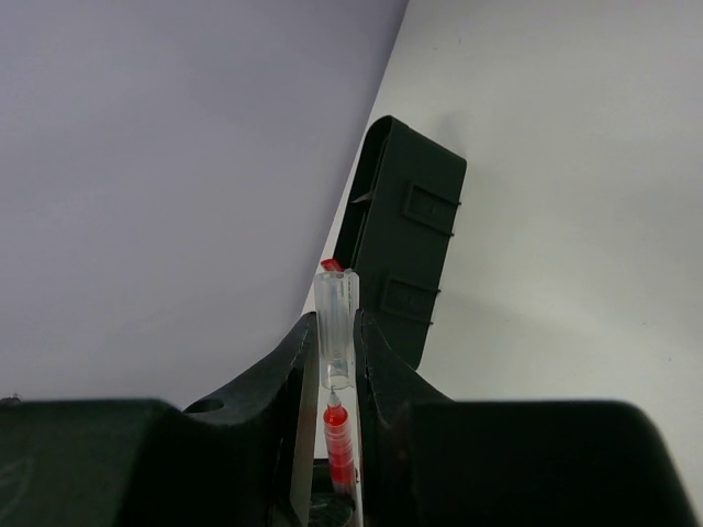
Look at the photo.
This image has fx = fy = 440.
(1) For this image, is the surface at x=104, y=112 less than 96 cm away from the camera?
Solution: Yes
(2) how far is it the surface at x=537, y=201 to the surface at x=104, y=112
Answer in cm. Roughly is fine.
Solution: Around 54 cm
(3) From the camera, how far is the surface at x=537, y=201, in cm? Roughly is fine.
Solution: Around 36 cm
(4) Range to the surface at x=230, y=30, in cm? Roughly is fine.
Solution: Around 60 cm
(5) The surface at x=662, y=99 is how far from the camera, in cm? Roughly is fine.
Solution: Around 29 cm
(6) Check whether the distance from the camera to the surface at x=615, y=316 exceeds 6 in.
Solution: Yes
